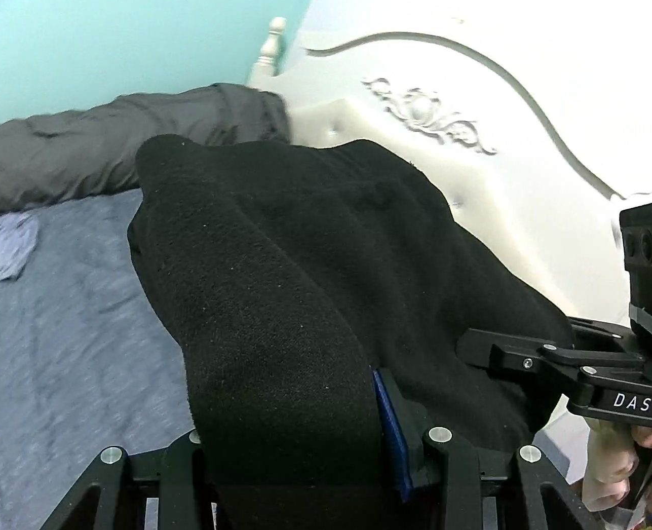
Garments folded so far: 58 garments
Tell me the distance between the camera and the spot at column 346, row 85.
29.0in
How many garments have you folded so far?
I have folded 58 garments so far.
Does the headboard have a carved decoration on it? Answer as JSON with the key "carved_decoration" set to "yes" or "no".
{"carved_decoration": "yes"}
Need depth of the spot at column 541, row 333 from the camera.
6.5in
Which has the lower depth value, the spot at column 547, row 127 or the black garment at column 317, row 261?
the black garment at column 317, row 261
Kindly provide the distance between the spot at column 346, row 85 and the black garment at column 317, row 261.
30.0in
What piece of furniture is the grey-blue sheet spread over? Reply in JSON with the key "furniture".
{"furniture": "bed"}
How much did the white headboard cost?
I can't tell what the headboard cost from the photo.
